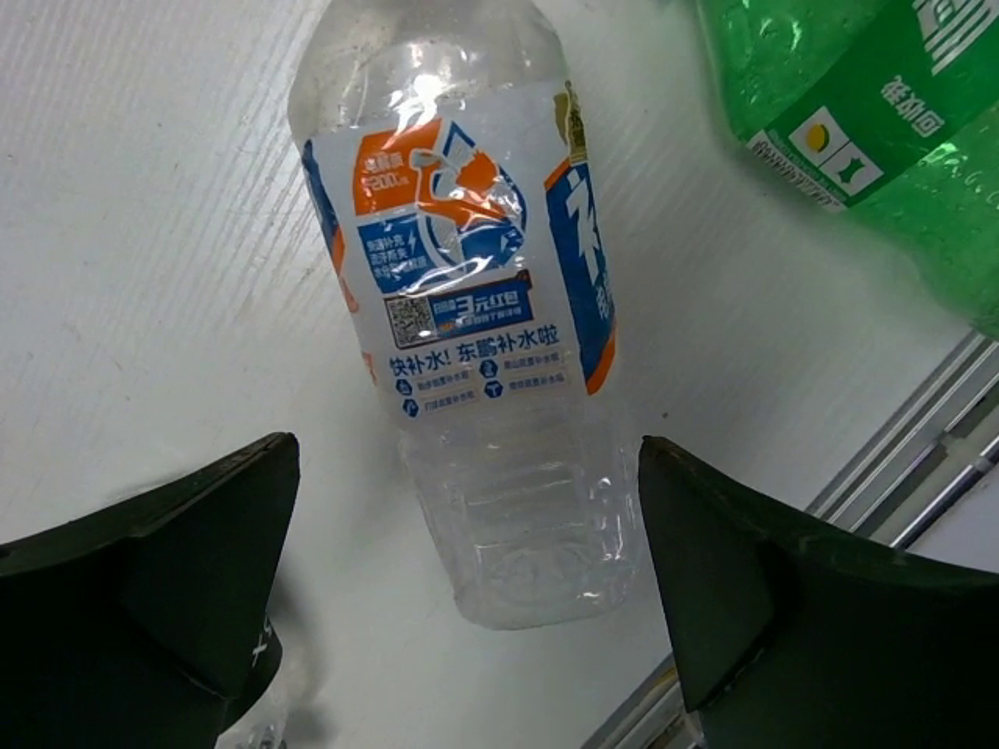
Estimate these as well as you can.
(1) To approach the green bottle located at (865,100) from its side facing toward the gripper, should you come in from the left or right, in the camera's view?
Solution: left
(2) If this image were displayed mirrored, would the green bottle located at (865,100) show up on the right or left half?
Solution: left
